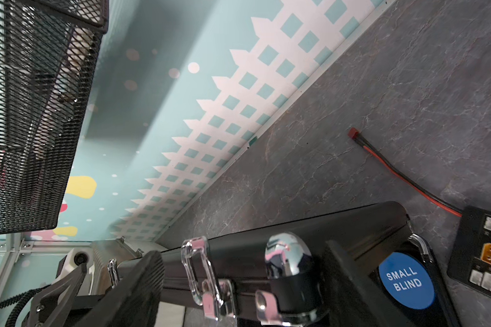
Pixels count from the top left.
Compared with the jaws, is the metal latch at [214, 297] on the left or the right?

Left

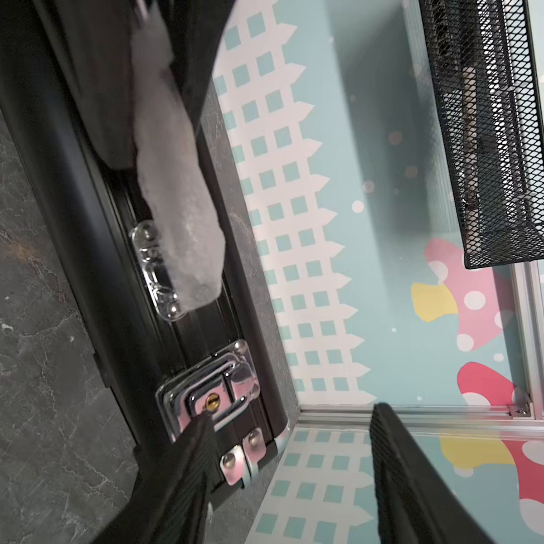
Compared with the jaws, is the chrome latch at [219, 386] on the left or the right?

Left

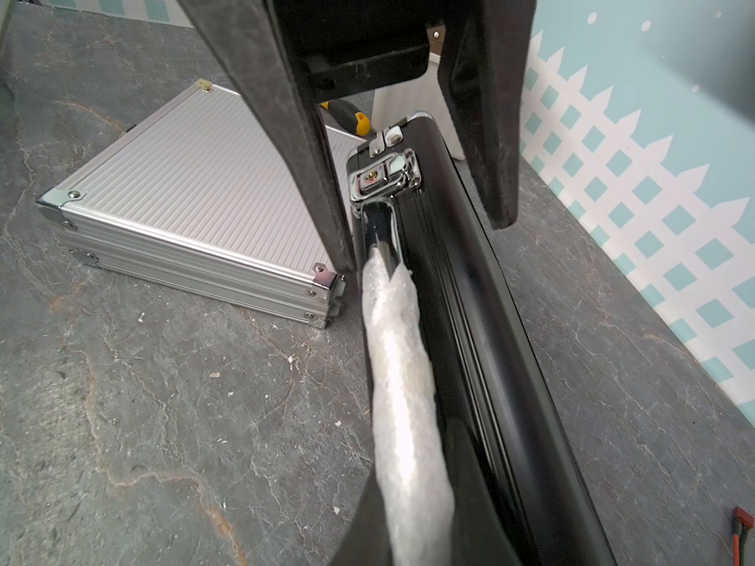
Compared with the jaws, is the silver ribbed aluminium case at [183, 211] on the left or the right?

Left

